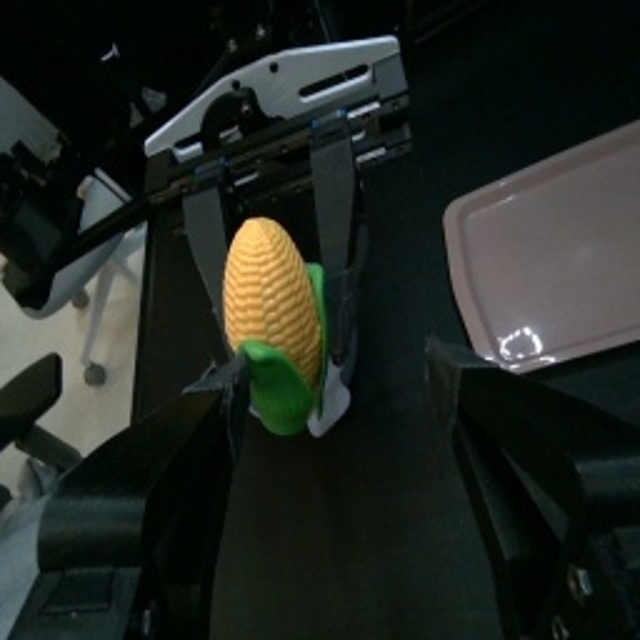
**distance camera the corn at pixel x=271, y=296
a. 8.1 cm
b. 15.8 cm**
b

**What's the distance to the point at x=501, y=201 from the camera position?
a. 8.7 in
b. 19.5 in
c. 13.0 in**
c

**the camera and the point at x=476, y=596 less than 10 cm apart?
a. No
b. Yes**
a

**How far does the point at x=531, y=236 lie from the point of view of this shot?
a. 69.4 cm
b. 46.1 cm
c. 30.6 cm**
c

